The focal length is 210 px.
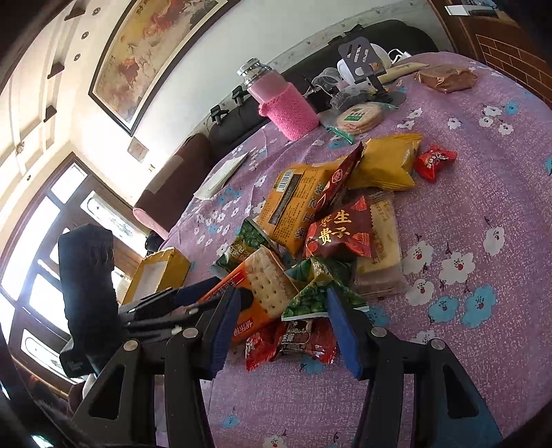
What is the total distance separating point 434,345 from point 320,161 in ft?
0.830

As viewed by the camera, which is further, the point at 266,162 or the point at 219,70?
the point at 219,70

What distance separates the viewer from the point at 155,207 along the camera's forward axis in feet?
4.180

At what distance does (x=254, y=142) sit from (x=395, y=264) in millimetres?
574

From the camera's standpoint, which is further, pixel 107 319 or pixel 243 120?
pixel 243 120

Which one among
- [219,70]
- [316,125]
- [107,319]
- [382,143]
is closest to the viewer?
[107,319]

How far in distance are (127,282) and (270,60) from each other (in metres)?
3.278

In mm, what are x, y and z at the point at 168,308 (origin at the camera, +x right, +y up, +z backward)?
(-110, -69, -177)

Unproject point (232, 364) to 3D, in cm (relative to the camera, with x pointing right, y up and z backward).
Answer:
(-4.7, -11.9, -17.1)

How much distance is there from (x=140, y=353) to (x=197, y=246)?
34.8cm

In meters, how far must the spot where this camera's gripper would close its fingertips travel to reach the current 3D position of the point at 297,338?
0.034

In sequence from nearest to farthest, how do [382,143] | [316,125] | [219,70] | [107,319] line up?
[107,319] → [382,143] → [316,125] → [219,70]

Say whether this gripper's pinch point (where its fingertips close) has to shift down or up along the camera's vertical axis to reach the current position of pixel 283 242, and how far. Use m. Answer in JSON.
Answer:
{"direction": "up", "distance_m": 0.032}

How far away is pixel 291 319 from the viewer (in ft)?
0.408

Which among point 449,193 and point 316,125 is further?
point 316,125

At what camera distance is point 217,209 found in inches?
16.27

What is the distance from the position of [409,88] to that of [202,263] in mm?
456

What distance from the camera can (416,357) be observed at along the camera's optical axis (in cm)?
6.1

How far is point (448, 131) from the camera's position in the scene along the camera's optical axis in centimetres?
14.4

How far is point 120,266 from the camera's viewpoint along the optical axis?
8.102ft

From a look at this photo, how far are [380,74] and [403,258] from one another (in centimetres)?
29.0

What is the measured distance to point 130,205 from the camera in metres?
2.778

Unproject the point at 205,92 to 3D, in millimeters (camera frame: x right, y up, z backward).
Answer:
(-647, 1228, -1410)

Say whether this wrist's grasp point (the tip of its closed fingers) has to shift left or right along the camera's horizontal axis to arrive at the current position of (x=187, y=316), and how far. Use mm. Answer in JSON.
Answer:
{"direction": "left", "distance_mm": 67}

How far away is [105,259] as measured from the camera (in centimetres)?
13.6

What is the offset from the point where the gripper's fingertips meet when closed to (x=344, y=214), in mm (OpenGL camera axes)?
(43, 53, -17)

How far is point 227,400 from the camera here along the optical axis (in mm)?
144
